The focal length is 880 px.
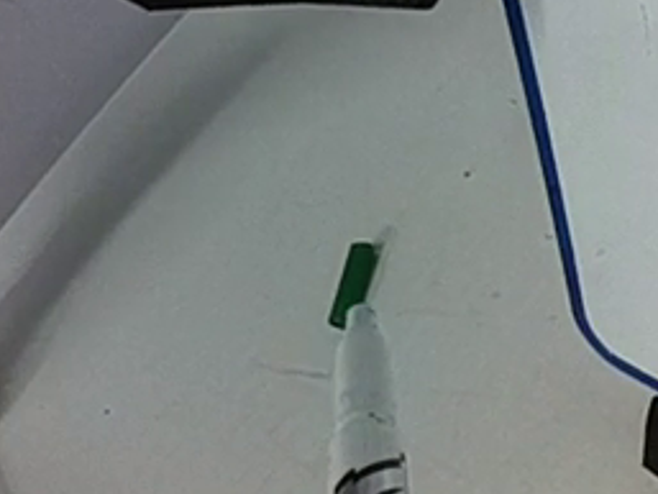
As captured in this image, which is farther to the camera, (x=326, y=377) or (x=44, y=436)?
(x=44, y=436)

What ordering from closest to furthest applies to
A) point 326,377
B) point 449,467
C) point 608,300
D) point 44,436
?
point 608,300 → point 449,467 → point 326,377 → point 44,436

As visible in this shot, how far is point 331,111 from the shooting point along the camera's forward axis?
19.92 inches

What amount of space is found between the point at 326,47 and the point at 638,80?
0.362 metres

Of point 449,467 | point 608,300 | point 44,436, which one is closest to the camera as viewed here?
point 608,300

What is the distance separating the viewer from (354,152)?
47.7 cm

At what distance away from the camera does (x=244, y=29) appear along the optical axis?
1.994 feet

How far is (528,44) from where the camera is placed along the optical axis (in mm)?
218

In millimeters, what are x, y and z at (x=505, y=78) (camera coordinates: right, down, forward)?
(90, -85, 437)

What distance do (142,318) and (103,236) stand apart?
9.0 centimetres

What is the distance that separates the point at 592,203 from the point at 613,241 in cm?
1.5

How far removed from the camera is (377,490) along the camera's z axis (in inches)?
4.21

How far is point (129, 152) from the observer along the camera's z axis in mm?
615

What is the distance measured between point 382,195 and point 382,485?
1.130ft

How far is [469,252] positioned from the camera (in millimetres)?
399

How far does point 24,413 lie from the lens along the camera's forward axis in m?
0.538

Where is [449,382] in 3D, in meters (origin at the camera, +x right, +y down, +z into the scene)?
(0.050, 0.058, 0.371)

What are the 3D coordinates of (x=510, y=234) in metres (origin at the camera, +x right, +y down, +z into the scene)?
(0.081, -0.005, 0.390)

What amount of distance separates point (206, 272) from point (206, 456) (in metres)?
0.114

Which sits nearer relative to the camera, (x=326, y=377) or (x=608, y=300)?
(x=608, y=300)

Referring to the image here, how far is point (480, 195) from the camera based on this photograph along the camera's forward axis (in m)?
0.410

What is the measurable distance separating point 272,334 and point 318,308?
2.8cm
